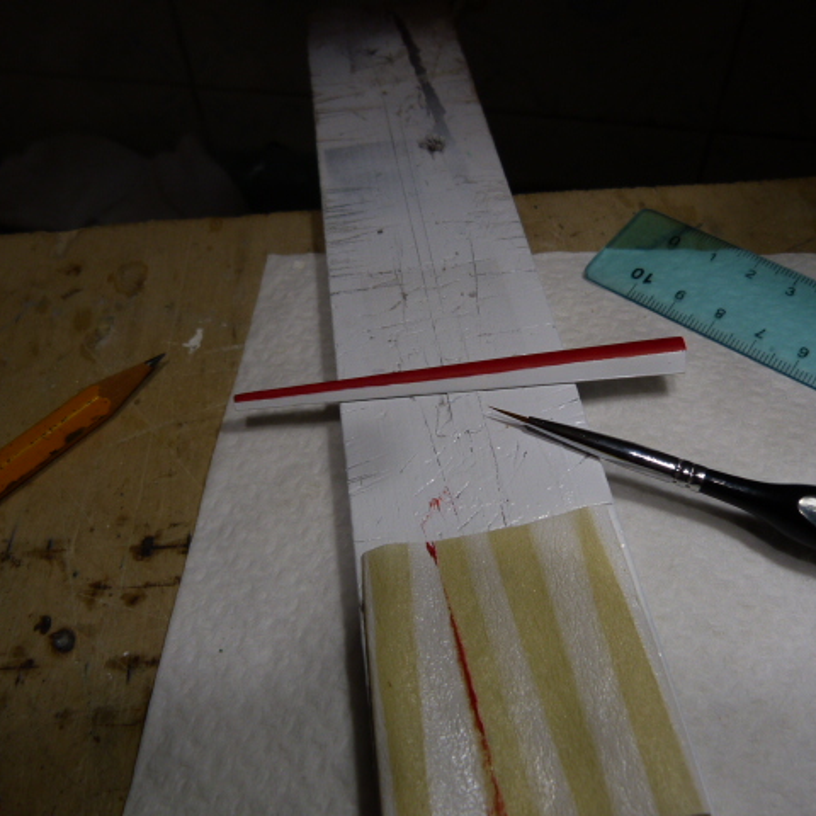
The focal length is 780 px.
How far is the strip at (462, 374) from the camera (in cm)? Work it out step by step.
Edges: (234, 399), (685, 354)
Real size ≈ 8.6 cm
Size in pixels = √((685 − 234)² + (399 − 354)²) = 453 px
Distance from the camera = focal length × real size ÷ size in pixels = 780 × 8.6 ÷ 453 = 14.8 cm
